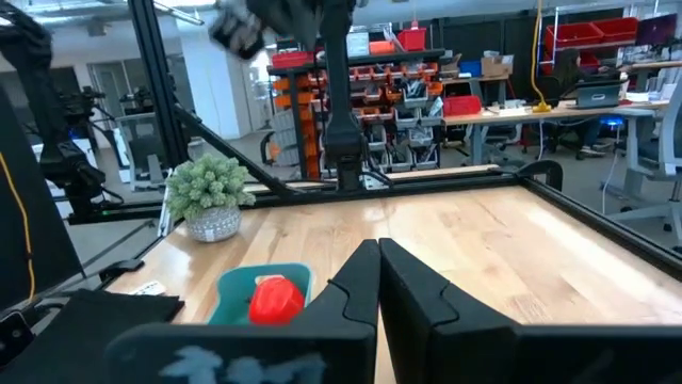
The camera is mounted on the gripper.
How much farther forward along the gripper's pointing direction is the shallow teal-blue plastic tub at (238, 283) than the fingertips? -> 0.226 metres
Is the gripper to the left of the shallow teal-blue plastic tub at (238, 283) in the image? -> no
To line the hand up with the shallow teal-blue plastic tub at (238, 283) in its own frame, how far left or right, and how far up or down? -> 0.127 metres left / 0.171 metres down
